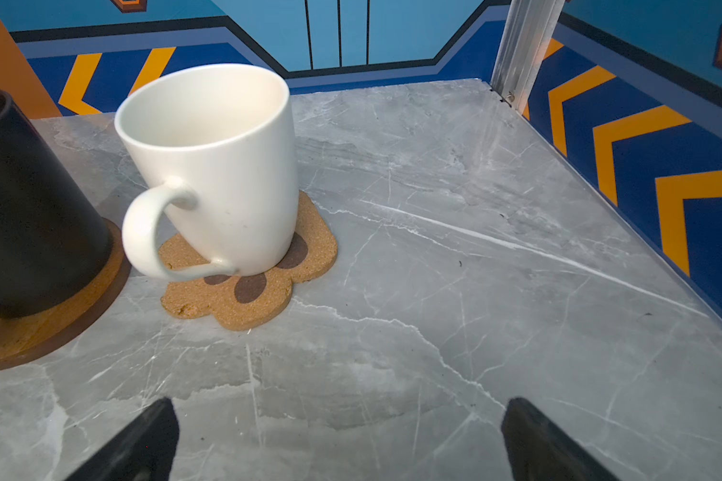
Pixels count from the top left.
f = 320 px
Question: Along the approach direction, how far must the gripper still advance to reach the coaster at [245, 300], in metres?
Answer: 0.102 metres

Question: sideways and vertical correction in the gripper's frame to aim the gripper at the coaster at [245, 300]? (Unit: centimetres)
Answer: left 6.5 centimetres; down 3.9 centimetres

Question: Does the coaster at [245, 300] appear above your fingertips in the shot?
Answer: yes

